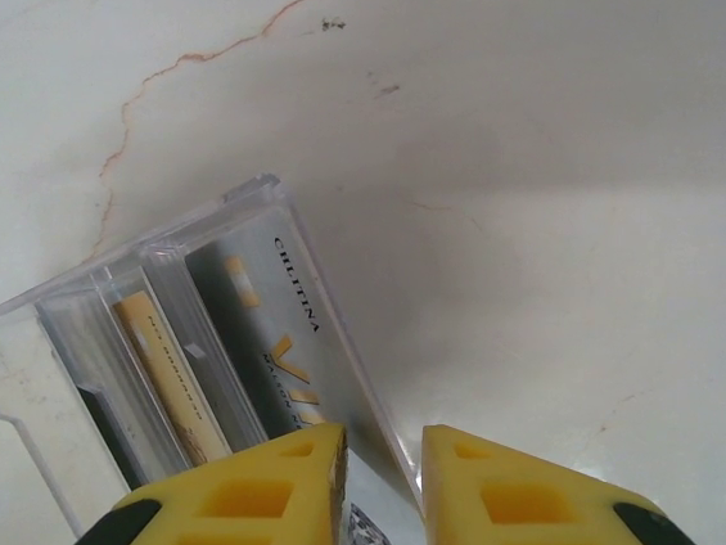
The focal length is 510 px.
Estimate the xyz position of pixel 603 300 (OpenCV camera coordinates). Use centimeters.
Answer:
(6.9, 0.8, 14.2)

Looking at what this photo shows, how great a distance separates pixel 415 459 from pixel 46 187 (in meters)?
0.147

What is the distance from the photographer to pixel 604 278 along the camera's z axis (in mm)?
141

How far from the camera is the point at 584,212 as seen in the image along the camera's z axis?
0.139 meters

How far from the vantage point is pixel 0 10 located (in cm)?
15.3

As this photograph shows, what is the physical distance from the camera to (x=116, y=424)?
0.542 feet

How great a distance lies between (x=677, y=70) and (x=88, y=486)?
230mm

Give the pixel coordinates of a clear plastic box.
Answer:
(257, 199)

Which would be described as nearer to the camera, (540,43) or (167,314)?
(540,43)

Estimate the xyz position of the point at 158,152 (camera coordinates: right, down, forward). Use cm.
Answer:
(-6.2, -3.6, 15.4)

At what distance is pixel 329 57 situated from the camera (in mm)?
140

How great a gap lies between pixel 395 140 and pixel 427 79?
0.019 m

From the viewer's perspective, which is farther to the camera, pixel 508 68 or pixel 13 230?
pixel 13 230

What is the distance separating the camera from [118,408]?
0.164 meters

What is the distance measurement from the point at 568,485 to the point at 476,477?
0.49 inches

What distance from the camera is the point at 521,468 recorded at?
0.236 feet

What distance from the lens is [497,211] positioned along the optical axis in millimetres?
142
